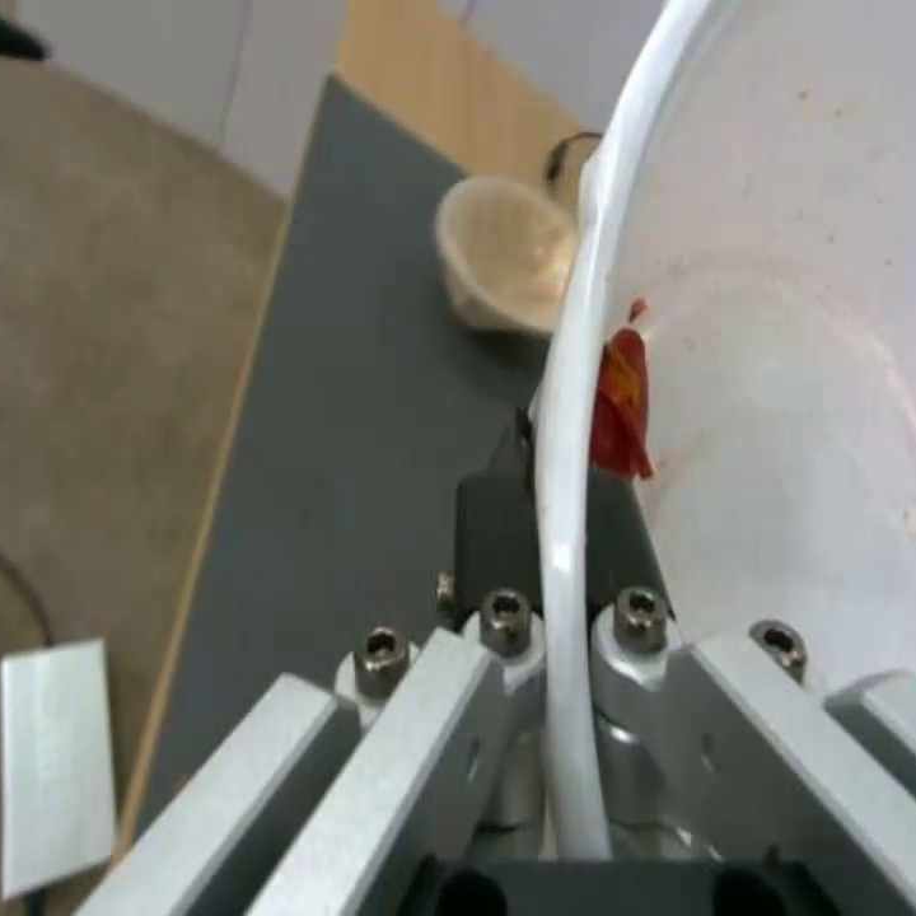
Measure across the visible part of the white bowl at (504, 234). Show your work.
True size ≈ 15.1 cm
Opposite edges: (494, 329), (511, 180)
Size in the image = √((511 - 494)² + (329 - 180)²) = 150 px
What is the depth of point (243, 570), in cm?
45.2
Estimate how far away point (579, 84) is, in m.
1.373
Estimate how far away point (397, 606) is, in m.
0.504
